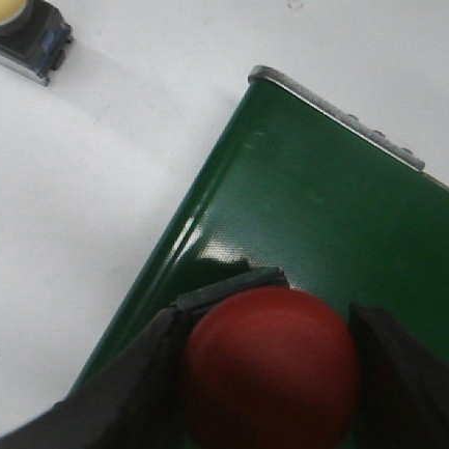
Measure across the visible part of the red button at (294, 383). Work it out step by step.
True span ≈ 3.7 cm
Endpoints: (180, 383), (358, 383)
Apparent span = 358 − 180 = 178 px
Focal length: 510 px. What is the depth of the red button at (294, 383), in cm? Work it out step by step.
Depth = focal length × true span / apparent span = 510 × 3.7 / 178 = 10.6 cm
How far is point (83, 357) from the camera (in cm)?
25.1
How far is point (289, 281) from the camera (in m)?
0.202
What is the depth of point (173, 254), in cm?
19.4
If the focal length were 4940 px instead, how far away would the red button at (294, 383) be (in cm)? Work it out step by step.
Depth = focal length × true span / apparent span = 4940 × 3.7 / 178 = 102.7 cm
